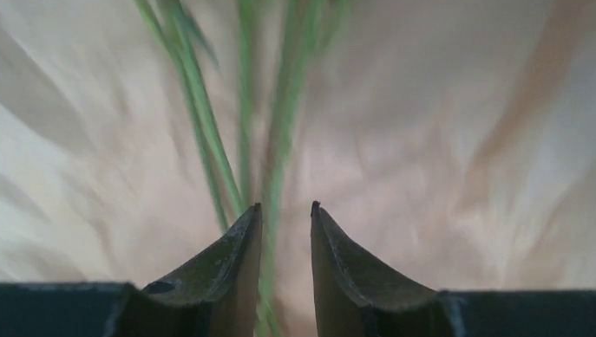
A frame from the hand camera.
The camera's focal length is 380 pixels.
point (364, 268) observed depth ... 8.4cm
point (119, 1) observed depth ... 16.0cm
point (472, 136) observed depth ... 17.2cm
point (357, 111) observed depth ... 17.4cm
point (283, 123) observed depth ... 17.8cm
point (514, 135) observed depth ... 16.5cm
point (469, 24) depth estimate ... 15.4cm
